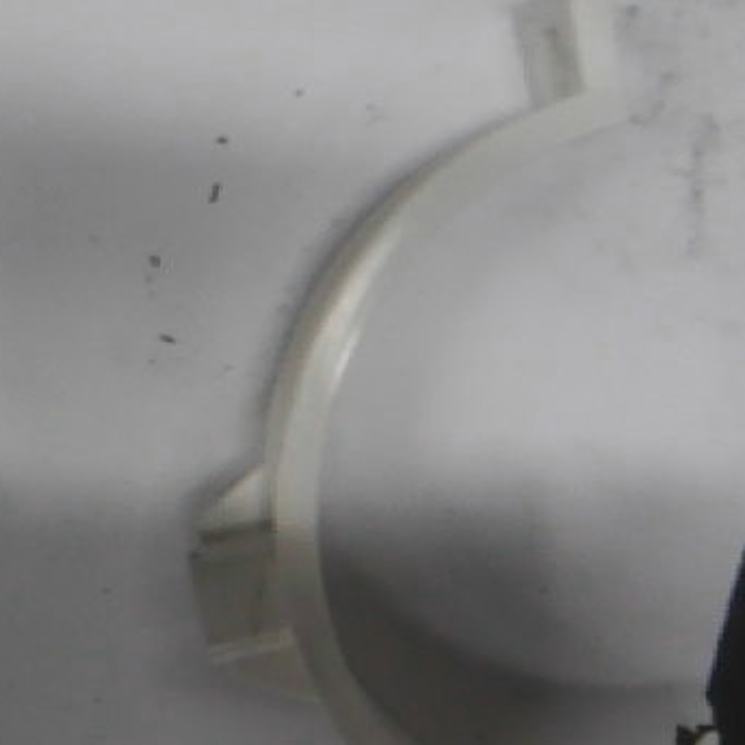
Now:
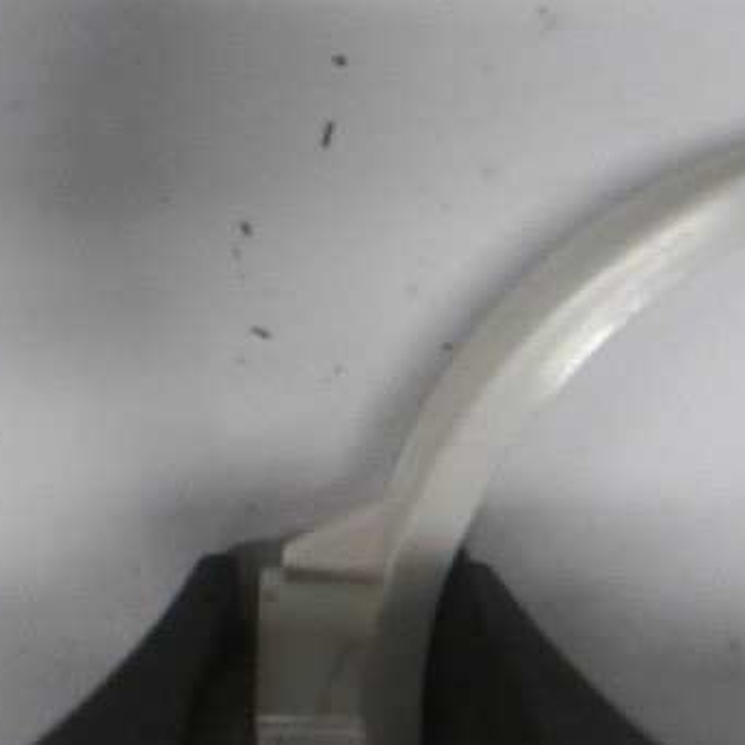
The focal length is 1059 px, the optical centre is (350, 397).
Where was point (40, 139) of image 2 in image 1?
[0, 197]
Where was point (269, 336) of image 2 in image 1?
[174, 342]
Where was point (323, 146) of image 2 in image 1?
[212, 200]
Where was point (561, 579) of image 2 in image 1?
[406, 532]
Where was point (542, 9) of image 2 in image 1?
[370, 104]
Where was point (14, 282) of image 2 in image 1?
out of view
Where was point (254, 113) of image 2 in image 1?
[160, 178]
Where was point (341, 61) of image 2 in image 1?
[223, 141]
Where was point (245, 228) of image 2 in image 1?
[155, 260]
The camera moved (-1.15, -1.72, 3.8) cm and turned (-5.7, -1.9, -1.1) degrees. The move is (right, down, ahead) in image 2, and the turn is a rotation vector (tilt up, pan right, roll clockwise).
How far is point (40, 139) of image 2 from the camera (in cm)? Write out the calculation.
In image 1: (0, 197)
Lens distortion: small
Corrected for the turn = (0, 197) rotated by (5.7, 1.9, 1.1) degrees = (36, 82)
Parallax in y = 82 - 139 = -57 px
Pixels from centre = 82 - 397 = -315 px
Depth = (focal length · move down - pixels from centre · move ahead) / parallax = (1059 · (-1.72) - (-315) · 3.8) / (-57) = (-1821.48 - (-1197)) / (-57) = -624.48 / (-57) = 11.0 cm
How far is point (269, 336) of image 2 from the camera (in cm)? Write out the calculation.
In image 1: (174, 342)
Lens distortion: small
Corrected for the turn = (174, 342) rotated by (5.7, 1.9, 1.1) degrees = (210, 233)
Parallax in y = 233 - 336 = -103 px
Pixels from centre = 233 - 397 = -164 px
Depth = (focal length · move down - pixels from centre · move ahead) / parallax = (1059 · (-1.72) - (-164) · 3.8) / (-103) = (-1821.48 - (-623.2)) / (-103) = -1198.28 / (-103) = 11.6 cm
